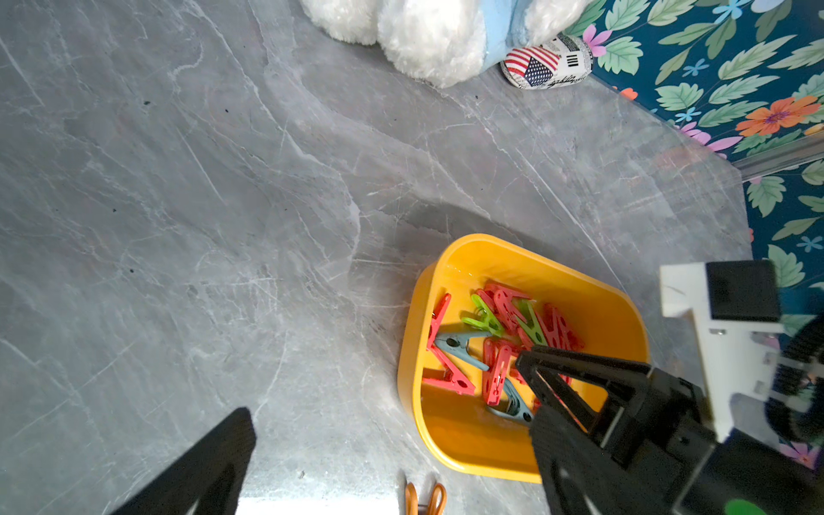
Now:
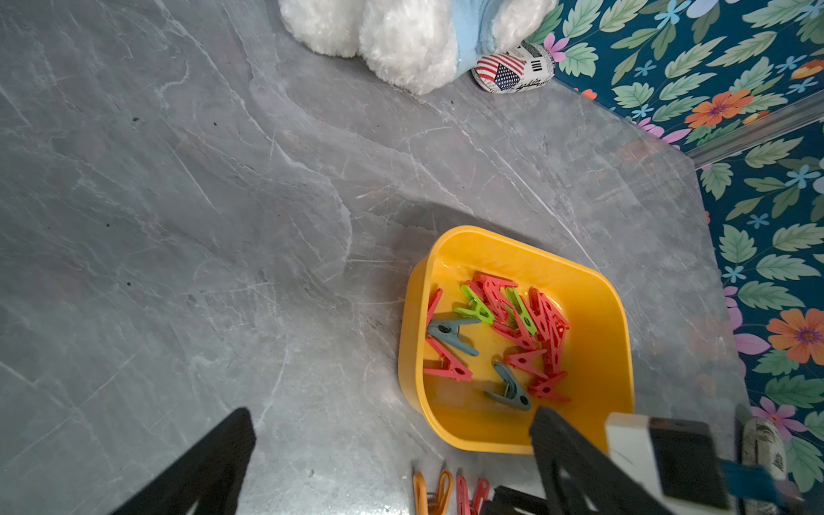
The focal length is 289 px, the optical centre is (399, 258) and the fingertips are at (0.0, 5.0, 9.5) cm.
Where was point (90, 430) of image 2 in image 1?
[87, 414]
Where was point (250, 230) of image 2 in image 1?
[256, 223]
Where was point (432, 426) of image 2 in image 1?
[426, 444]
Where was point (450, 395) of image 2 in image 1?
[449, 408]
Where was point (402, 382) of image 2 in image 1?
[400, 390]
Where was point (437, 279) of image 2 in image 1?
[445, 285]
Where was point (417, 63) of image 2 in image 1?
[438, 56]
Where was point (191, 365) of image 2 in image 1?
[188, 356]
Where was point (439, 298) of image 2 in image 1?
[447, 306]
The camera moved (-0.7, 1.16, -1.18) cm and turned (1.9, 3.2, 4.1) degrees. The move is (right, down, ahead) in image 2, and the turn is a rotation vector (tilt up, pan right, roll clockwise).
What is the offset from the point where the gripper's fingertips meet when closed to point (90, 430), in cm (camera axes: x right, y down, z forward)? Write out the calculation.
Same point in image 1: (87, 414)
Lens distortion: small
With the camera's turn undone = (87, 414) rotated by (-1.9, -3.2, -4.1) degrees = (56, 462)
Parallax in x = 56 - 90 = -34 px
Pixels from centre = 56 - 399 = -343 px
Depth = (focal length * move right - pixels from centre * move ahead) / parallax = (289 * (-0.7) - (-343) * (-1.18)) / (-34) = (-202.3 - 404.74) / (-34) = -607.04 / (-34) = 17.9 cm
Right of the camera ≈ -19.2 cm
Down from the camera ≈ 10.0 cm
Offset = (right, down, depth) - fingertips = (-19.2, 10.0, 17.9) - (0.0, 5.0, 9.5) = (-19.2, 5.0, 8.4) cm
Is that point where the fingertips would close? no
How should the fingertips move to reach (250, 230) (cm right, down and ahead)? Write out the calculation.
Same point in image 1: (256, 223)
Lens distortion: small
With the camera's turn undone = (256, 223) rotated by (-1.9, -3.2, -4.1) degrees = (234, 243)
Parallax in x = 234 - 250 = -16 px
Pixels from centre = 234 - 399 = -165 px
Depth = (focal length * move right - pixels from centre * move ahead) / parallax = (289 * (-0.7) - (-165) * (-1.18)) / (-16) = (-202.3 - 194.7) / (-16) = -397 / (-16) = 24.8 cm
Right of the camera = (x - centre x) * depth / focal length = (250 - 399) * 24.8 / 289 = -12.8 cm
Down from the camera = (y - centre y) * depth / focal length = (230 - 258) * 24.8 / 289 = -2.4 cm
Offset = (right, down, depth) - fingertips = (-12.8, -2.4, 24.8) - (0.0, 5.0, 9.5) = (-12.8, -7.4, 15.3) cm
Is that point where the fingertips would close? no
